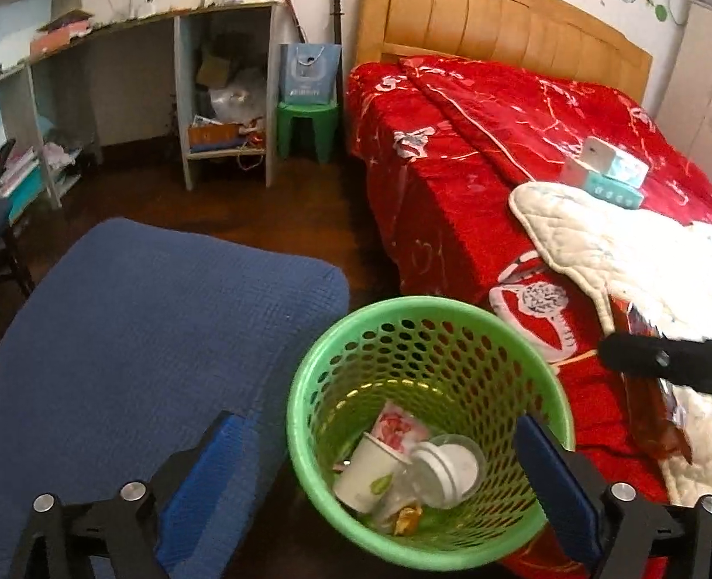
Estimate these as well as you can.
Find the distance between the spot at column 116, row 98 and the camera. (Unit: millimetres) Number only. 1392
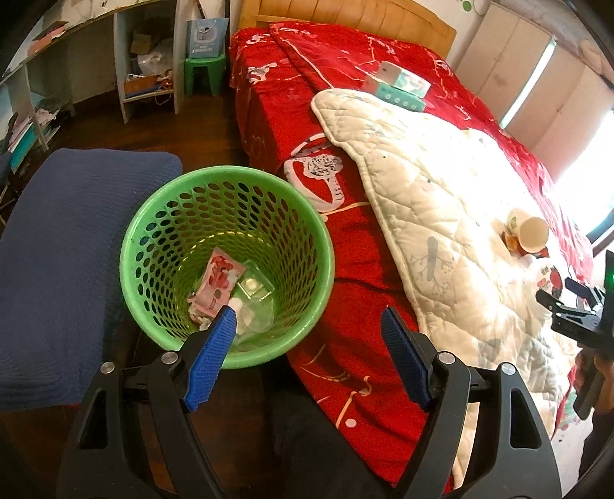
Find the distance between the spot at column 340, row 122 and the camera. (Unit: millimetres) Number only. 372
